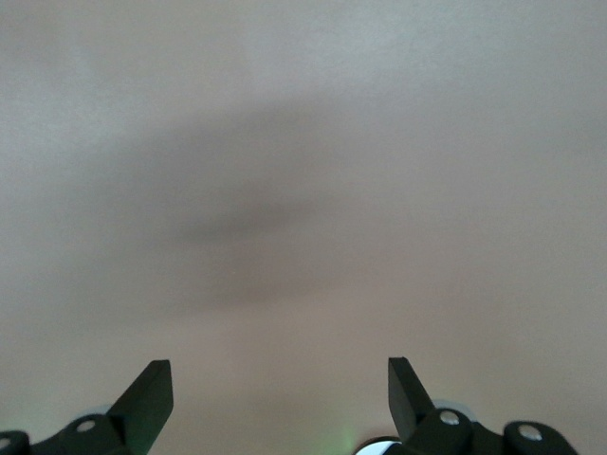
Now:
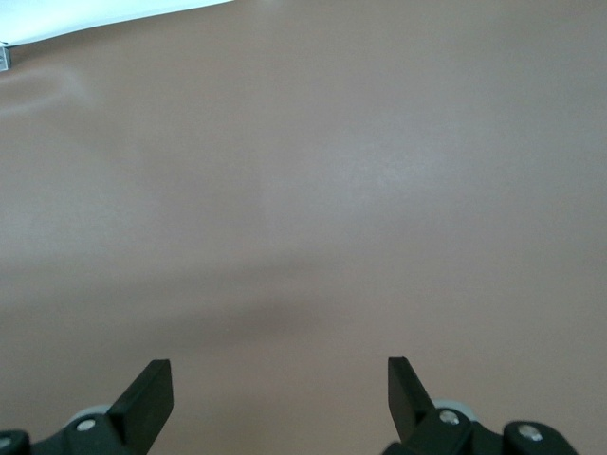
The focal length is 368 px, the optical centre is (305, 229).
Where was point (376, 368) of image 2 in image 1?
[402, 304]
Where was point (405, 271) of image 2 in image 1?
[441, 200]
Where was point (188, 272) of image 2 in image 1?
[178, 214]
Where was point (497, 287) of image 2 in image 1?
[552, 214]
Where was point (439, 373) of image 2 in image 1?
[472, 307]
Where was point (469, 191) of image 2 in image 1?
[534, 92]
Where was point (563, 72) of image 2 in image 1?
out of view
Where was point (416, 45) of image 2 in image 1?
out of view
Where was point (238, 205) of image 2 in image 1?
[228, 128]
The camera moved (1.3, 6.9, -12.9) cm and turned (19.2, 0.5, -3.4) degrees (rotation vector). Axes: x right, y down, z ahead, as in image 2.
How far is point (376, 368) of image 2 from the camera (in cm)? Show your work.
In image 1: (402, 304)
Lens distortion: small
With the camera's turn undone = (402, 304) rotated by (-19.2, -0.5, 3.4) degrees = (403, 454)
Parallax in y = 454 − 368 = 86 px
Pixels from centre = 454 − 229 = 225 px
Depth = (focal length × move down − pixels from centre × move ahead) ÷ parallax = (368 × 6.9 − 225 × (-12.9)) ÷ 86 = (2539.2 − (-2902.5)) ÷ 86 = 5441.7 ÷ 86 = 63.3 cm
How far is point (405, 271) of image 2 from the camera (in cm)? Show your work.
In image 1: (441, 200)
Lens distortion: small
With the camera's turn undone = (441, 200) rotated by (-19.2, -0.5, 3.4) degrees = (440, 334)
Parallax in y = 334 − 271 = 63 px
Pixels from centre = 334 − 229 = 105 px
Depth = (focal length × move down − pixels from centre × move ahead) ÷ parallax = (368 × 6.9 − 105 × (-12.9)) ÷ 63 = (2539.2 − (-1354.5)) ÷ 63 = 3893.7 ÷ 63 = 61.8 cm
